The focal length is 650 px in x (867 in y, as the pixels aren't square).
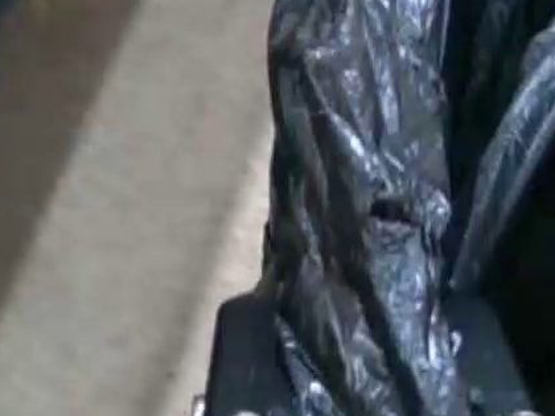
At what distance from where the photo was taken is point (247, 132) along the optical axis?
1.525 feet

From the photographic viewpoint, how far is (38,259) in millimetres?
441

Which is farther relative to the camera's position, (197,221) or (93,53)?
(93,53)

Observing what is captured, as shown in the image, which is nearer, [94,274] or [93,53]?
[94,274]

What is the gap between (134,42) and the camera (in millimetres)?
520

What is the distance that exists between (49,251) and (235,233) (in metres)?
0.129

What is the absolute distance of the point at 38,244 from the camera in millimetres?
446

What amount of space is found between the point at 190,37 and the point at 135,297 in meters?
0.170

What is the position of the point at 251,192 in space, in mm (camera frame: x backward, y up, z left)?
(-446, 8, 17)

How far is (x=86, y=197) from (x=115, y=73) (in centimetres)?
8.7

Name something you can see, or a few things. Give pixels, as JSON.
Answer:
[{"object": "black liner", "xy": [375, 254]}]

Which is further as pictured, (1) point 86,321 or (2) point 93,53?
(2) point 93,53

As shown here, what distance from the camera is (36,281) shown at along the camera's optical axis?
0.434 m

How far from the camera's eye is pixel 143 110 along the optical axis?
19.26 inches

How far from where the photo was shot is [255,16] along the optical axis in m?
0.510

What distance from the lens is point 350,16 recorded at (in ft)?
0.405

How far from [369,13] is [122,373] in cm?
32.0

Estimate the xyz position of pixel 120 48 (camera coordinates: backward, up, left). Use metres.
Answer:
(-0.521, 0.094, 0.123)
